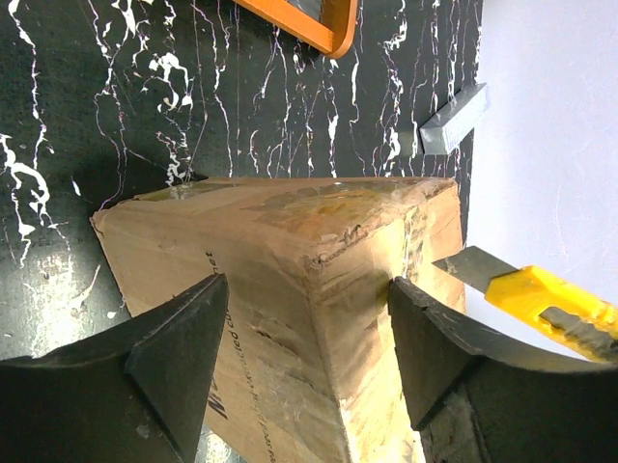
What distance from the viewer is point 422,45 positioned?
1.752 feet

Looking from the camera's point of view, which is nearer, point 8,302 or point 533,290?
point 533,290

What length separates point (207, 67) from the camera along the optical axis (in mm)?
310

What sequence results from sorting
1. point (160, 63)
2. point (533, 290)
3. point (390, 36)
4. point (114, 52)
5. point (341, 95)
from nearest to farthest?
point (533, 290), point (114, 52), point (160, 63), point (341, 95), point (390, 36)

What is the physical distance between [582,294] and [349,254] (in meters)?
0.075

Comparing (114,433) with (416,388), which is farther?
(416,388)

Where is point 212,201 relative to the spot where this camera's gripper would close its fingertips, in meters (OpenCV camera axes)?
(-0.053, -0.038, 0.062)

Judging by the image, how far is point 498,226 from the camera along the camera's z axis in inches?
29.00

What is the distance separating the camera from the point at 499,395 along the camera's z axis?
0.062 meters

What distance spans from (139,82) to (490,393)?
0.974ft

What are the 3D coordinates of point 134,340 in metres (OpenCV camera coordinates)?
(-0.038, 0.023, 0.082)

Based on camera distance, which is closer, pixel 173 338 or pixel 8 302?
pixel 173 338

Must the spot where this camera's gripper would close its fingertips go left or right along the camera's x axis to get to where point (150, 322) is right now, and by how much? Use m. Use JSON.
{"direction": "left", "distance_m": 0.038}

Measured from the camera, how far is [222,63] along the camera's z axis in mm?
320

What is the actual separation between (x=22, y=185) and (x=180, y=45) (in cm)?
15.3

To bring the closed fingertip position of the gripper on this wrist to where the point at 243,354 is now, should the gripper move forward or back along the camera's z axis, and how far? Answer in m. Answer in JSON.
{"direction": "forward", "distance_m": 0.020}

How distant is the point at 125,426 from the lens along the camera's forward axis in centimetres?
6.9

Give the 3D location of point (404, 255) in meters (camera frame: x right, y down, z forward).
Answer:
(0.036, 0.008, 0.145)

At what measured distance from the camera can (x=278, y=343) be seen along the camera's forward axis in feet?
0.464

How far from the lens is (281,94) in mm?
368

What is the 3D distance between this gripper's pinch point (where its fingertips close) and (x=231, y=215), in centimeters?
4.7

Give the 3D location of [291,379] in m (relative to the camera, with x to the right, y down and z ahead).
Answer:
(-0.007, 0.056, 0.146)

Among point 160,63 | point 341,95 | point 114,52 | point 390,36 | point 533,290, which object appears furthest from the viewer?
point 390,36

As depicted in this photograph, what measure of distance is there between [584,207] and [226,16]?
0.644 meters

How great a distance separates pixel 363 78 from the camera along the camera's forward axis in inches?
17.77

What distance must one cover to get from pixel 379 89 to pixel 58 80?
355 millimetres

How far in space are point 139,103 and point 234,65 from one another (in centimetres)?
9.4
